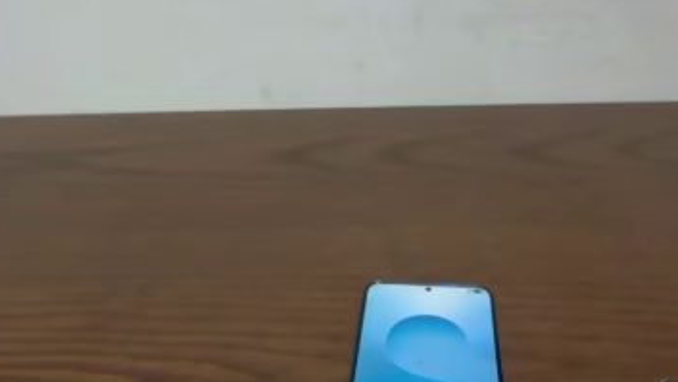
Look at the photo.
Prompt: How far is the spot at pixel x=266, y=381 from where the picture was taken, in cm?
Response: Maybe 31.9 cm.

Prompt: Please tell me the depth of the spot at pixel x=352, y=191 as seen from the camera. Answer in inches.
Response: Somewhere near 19.0 in.

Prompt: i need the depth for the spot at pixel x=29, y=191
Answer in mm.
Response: That's 498 mm.

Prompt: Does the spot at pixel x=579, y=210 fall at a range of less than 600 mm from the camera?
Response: Yes.

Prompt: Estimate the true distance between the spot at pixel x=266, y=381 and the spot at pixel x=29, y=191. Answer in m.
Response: roughly 0.290 m

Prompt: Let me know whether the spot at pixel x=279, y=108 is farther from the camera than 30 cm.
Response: Yes.

